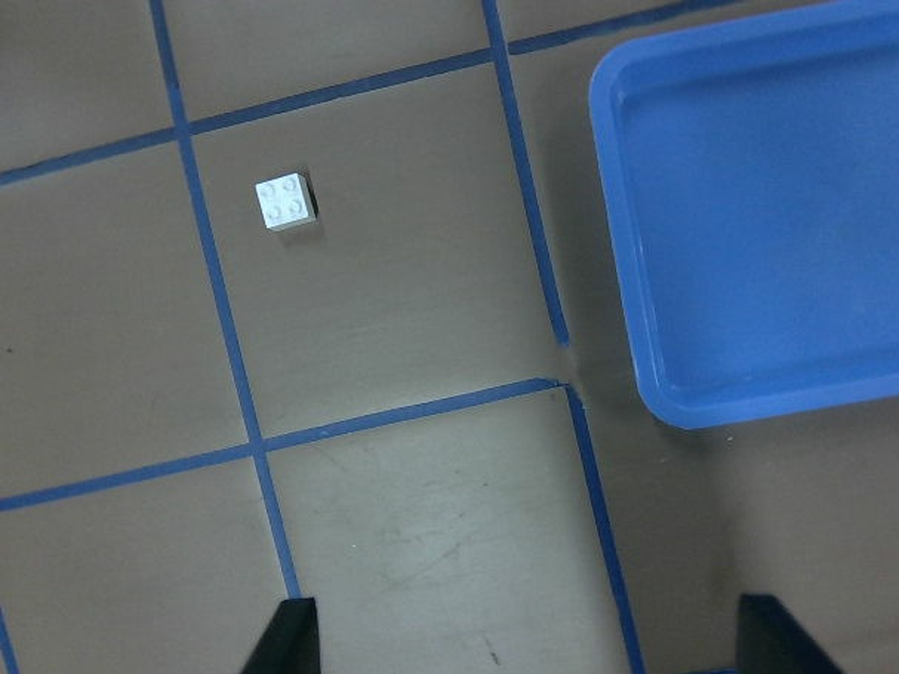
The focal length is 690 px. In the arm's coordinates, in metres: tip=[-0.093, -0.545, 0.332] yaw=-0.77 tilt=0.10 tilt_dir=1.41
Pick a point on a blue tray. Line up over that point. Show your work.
Blue tray: at (772, 147)
Going straight down, the gripper lands at: (527, 421)
Gap right in the picture ≈ 0.176 m
Gap up in the picture ≈ 0.192 m
Picture right, in the arm's axes = (cos(yaw), sin(yaw)) = (cos(-0.77), sin(-0.77)) = (0.718, -0.696)
Picture up, in the arm's axes = (-sin(yaw), cos(yaw)) = (0.696, 0.718)
Move = gap right · picture right + gap up · picture up = 0.176 · (0.718, -0.696) + 0.192 · (0.696, 0.718) = (0.260, 0.015) m
Goal = tip + move = (-0.093, -0.545) + (0.260, 0.015) = (0.167, -0.530) m
Length of the move = √(0.260² + 0.015²) = 0.260 m
Lined up before the move (within 0.02 m)? 0.260 ≥ 0.02, so no
